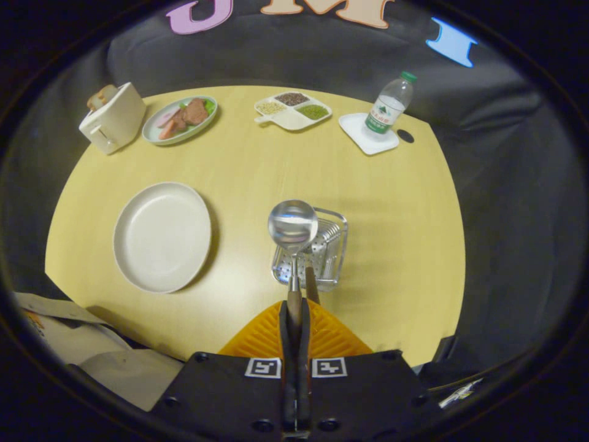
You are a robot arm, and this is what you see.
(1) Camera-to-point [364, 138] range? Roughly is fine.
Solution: 413 mm
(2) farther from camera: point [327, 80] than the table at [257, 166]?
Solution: yes
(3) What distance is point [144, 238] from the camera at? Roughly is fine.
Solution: 302 mm
